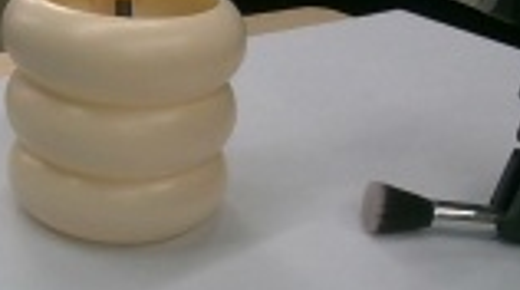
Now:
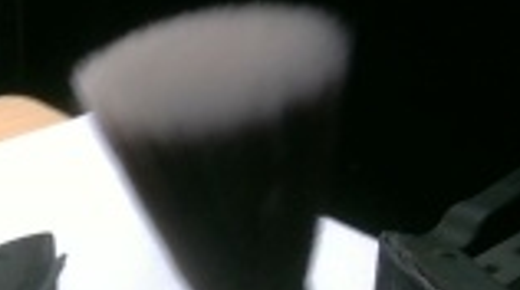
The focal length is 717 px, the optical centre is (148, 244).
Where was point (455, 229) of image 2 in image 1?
moved
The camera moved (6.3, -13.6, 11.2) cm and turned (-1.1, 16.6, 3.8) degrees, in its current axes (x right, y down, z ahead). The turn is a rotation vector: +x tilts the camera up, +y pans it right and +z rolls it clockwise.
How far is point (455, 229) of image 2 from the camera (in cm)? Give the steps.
Same point in image 1: it moved, so can't triangulate
Estimated depth ~ 15.4 cm
